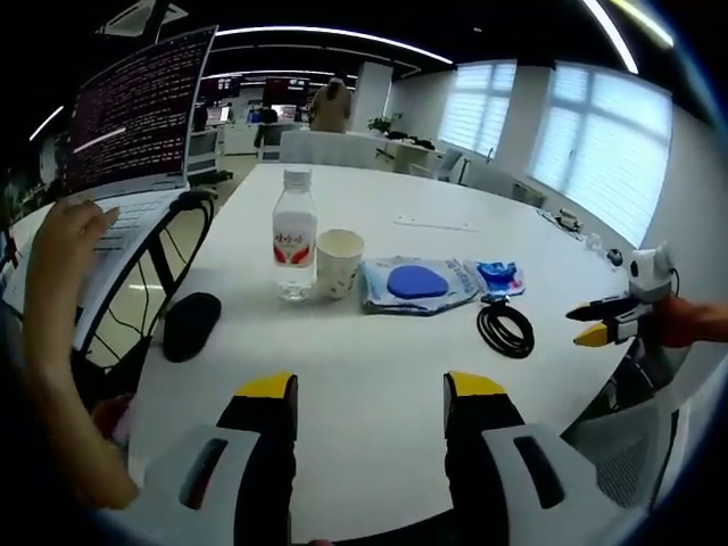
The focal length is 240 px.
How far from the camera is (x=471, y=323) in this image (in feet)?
1.13

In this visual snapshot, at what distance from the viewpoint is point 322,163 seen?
43.42 inches

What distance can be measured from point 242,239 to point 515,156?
3276mm

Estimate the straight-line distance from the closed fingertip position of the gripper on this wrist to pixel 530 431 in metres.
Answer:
0.09

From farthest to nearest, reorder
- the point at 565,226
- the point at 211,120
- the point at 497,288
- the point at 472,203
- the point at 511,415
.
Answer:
the point at 211,120 → the point at 565,226 → the point at 472,203 → the point at 497,288 → the point at 511,415

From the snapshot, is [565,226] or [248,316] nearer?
[248,316]

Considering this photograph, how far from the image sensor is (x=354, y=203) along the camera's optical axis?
26.26 inches

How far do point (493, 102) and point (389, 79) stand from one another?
10.782ft

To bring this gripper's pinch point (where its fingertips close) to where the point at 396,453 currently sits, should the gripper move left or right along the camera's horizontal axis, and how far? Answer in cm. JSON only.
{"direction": "right", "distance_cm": 2.6}

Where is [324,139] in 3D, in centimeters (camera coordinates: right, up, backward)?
(-23.1, 65.1, -104.9)

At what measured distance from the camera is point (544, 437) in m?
0.05

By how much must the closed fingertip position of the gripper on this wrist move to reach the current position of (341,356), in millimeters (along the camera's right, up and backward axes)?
(-31, -48, -137)

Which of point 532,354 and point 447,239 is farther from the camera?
point 447,239

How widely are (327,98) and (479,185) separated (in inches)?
74.17

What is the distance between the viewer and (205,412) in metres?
0.16

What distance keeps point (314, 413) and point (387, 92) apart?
6.45 metres

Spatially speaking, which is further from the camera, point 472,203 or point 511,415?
point 472,203

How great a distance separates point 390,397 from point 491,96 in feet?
13.34

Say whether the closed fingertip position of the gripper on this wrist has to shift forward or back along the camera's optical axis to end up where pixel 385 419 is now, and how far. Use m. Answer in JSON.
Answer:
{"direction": "forward", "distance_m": 0.083}

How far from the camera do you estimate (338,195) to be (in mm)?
703

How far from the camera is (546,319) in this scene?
1.267ft

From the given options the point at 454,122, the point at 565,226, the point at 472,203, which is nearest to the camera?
the point at 472,203

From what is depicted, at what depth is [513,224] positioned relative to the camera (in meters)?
0.87

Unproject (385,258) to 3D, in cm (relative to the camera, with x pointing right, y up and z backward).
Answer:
(2.4, 2.1, -42.3)

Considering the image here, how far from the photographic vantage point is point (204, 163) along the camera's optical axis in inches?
78.35

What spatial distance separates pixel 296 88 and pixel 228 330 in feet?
11.40

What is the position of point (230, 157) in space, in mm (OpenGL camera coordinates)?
(-2976, 2390, -4023)
